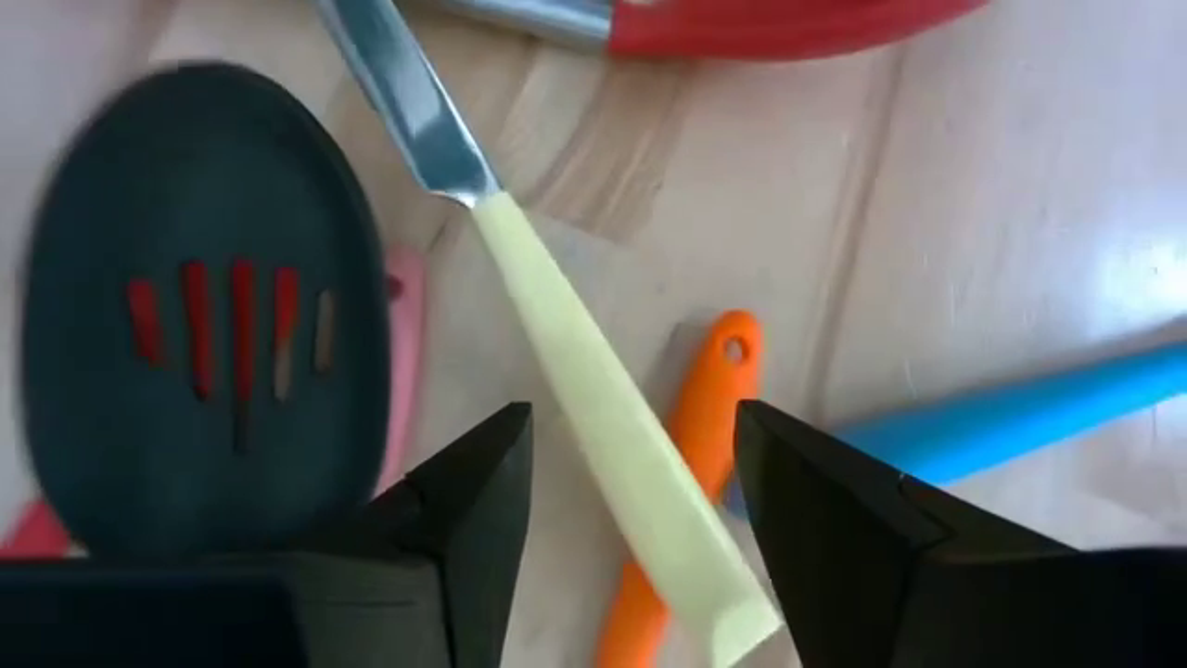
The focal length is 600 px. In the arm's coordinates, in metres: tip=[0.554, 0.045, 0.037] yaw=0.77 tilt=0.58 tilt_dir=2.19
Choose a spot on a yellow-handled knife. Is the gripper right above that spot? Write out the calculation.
Yellow-handled knife: pixel (594, 411)
Going straight down, the gripper lands at: (633, 441)
Gap right in the picture ~ -0.008 m
Gap up in the picture ~ 0.006 m
Picture right, in the arm's axes = (cos(yaw), sin(yaw)) = (cos(0.77), sin(0.77)) = (0.718, 0.696)
Picture up, in the arm's axes = (-sin(yaw), cos(yaw)) = (-0.696, 0.718)
Move = gap right * picture right + gap up * picture up = -0.008 * (0.718, 0.696) + 0.006 * (-0.696, 0.718) = (-0.010, -0.001) m
New position = tip + move = (0.554, 0.045) + (-0.010, -0.001) = (0.544, 0.044) m
Distance to move = sqrt((-0.010)**2 + (-0.001)**2) = 0.010 m
Lined up (within 0.02 m)? 0.010 < 0.02, so yes
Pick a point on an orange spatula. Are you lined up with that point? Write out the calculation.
Orange spatula: pixel (711, 405)
Going straight down, the gripper lands at: (633, 441)
Gap right in the picture ~ 0.022 m
Gap up in the picture ~ 0.010 m
Picture right, in the arm's axes = (cos(yaw), sin(yaw)) = (cos(0.77), sin(0.77)) = (0.718, 0.696)
Picture up, in the arm's axes = (-sin(yaw), cos(yaw)) = (-0.696, 0.718)
Move = gap right * picture right + gap up * picture up = 0.022 * (0.718, 0.696) + 0.010 * (-0.696, 0.718) = (0.009, 0.022) m
New position = tip + move = (0.554, 0.045) + (0.009, 0.022) = (0.563, 0.067) m
Distance to move = sqrt(0.009**2 + 0.022**2) = 0.024 m
Lined up (within 0.02 m)? 0.024 >= 0.02, so no
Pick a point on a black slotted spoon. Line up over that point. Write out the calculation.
Black slotted spoon: pixel (204, 316)
Going straight down, the gripper lands at: (633, 441)
Gap right in the picture ~ -0.089 m
Gap up in the picture ~ 0.025 m
Picture right, in the arm's axes = (cos(yaw), sin(yaw)) = (cos(0.77), sin(0.77)) = (0.718, 0.696)
Picture up, in the arm's axes = (-sin(yaw), cos(yaw)) = (-0.696, 0.718)
Move = gap right * picture right + gap up * picture up = -0.089 * (0.718, 0.696) + 0.025 * (-0.696, 0.718) = (-0.081, -0.044) m
New position = tip + move = (0.554, 0.045) + (-0.081, -0.044) = (0.473, 0.001) m
Distance to move = sqrt((-0.081)**2 + (-0.044)**2) = 0.092 m
Lined up before moving (within 0.02 m)? 0.092 >= 0.02, so no
